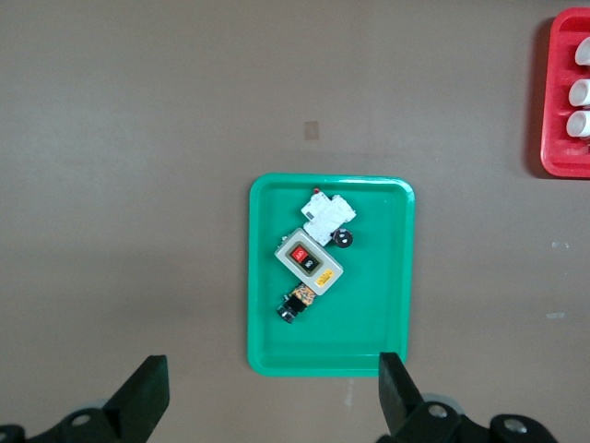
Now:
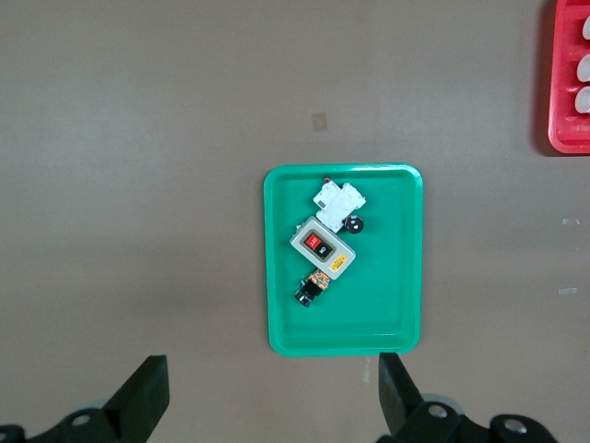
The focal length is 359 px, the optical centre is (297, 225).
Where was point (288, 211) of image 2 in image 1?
[274, 222]
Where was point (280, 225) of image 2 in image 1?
[265, 236]
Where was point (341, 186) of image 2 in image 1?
[331, 198]
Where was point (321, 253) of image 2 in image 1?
[307, 267]
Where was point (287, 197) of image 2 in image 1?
[274, 207]
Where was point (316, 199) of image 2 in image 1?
[304, 210]
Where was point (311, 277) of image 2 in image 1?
[295, 292]
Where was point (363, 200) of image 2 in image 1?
[353, 214]
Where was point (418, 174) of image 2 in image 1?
[410, 190]
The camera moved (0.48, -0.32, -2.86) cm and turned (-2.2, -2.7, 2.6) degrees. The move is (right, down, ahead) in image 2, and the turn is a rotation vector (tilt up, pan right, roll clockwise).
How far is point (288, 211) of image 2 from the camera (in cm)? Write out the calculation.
In image 1: (274, 222)
Lens distortion: small
With the camera's turn undone = (274, 222) rotated by (2.2, 2.7, -2.6) degrees = (291, 209)
Parallax in x = 291 - 288 = 3 px, too small to triangulate
Depth ~ 61.7 cm
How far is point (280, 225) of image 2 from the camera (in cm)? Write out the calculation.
In image 1: (265, 236)
Lens distortion: small
With the camera's turn undone = (265, 236) rotated by (2.2, 2.7, -2.6) degrees = (282, 223)
Parallax in x = 282 - 280 = 2 px, too small to triangulate
Depth ~ 61.2 cm
